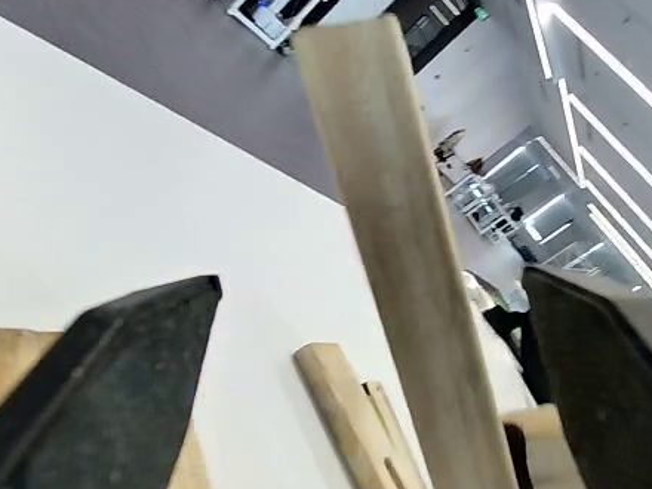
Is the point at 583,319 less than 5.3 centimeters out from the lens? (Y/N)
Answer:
N
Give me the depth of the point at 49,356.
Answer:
The camera is 6.0 centimeters from the point at 49,356.
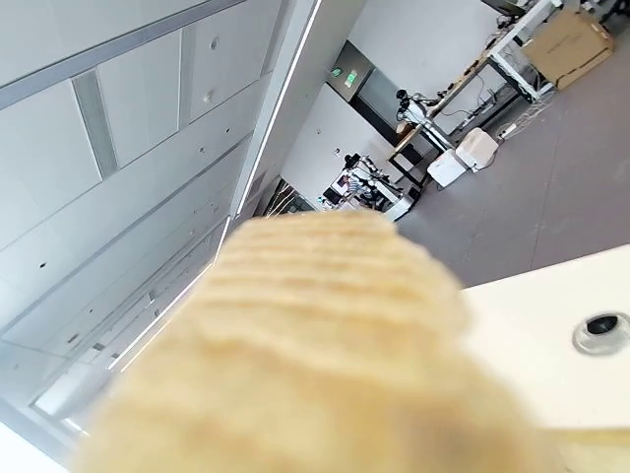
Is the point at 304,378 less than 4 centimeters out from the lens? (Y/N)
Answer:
N
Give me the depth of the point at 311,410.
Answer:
The camera is 7.8 centimeters from the point at 311,410.
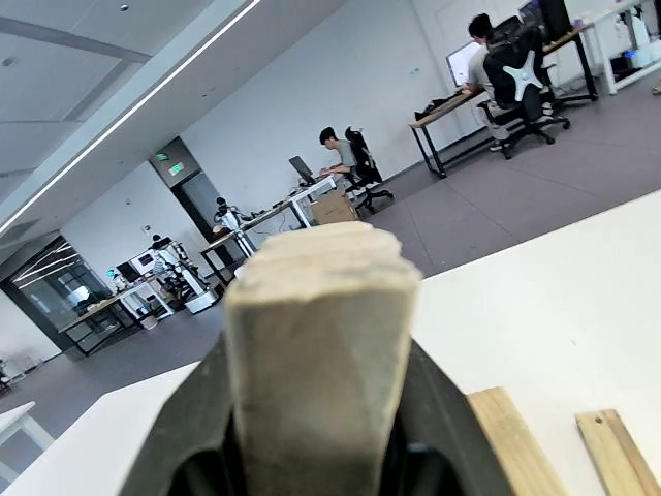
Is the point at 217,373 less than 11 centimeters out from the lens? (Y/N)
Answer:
Y
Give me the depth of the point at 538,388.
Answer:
The camera is 24.8 centimeters from the point at 538,388.
